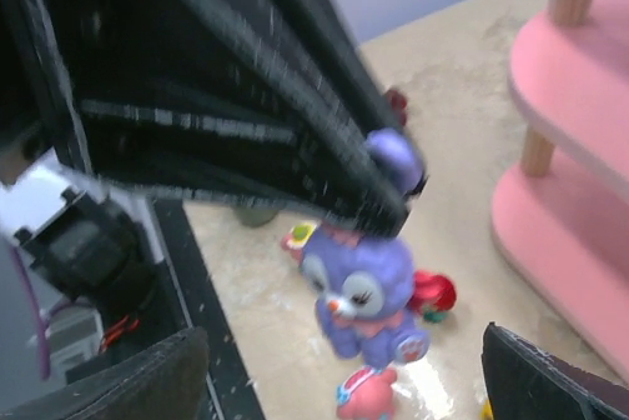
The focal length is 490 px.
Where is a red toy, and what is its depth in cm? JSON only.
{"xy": [366, 395], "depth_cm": 38.3}
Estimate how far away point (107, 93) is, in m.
0.105
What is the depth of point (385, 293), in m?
0.138
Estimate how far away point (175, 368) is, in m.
0.120
